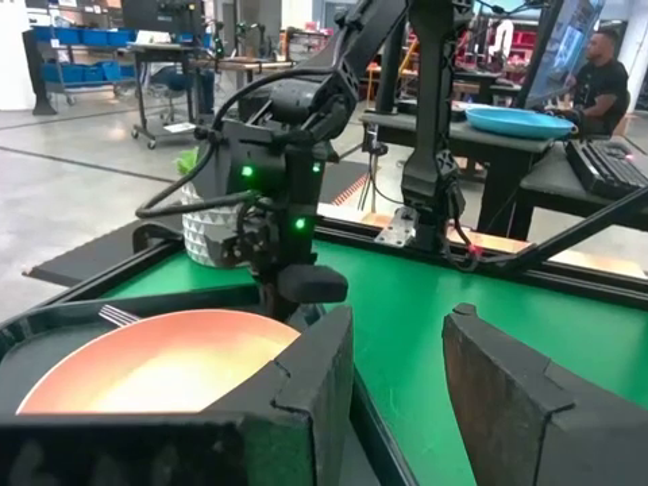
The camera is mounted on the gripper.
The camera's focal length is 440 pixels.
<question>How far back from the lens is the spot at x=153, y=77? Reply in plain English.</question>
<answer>In camera coordinates, the spot at x=153, y=77 has a depth of 194.3 inches.</answer>
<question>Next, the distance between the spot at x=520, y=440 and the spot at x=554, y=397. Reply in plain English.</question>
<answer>The direct distance between the spot at x=520, y=440 and the spot at x=554, y=397 works out to 0.4 inches.</answer>
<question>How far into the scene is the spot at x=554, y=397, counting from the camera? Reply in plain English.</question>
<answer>The distance between the lens and the spot at x=554, y=397 is 2.3 inches.</answer>
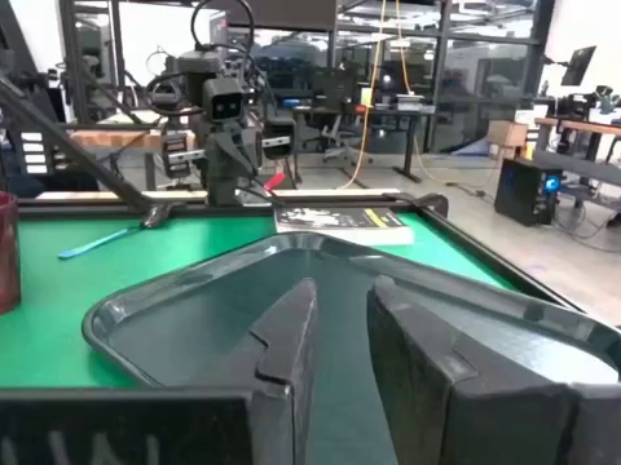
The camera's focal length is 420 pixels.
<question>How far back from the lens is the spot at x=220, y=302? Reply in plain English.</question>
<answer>In camera coordinates, the spot at x=220, y=302 has a depth of 18.3 inches.</answer>
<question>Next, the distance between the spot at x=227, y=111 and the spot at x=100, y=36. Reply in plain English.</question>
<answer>The direct distance between the spot at x=227, y=111 and the spot at x=100, y=36 works out to 132.1 inches.</answer>
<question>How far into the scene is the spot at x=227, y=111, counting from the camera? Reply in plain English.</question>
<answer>The distance between the lens and the spot at x=227, y=111 is 22.2 inches.</answer>
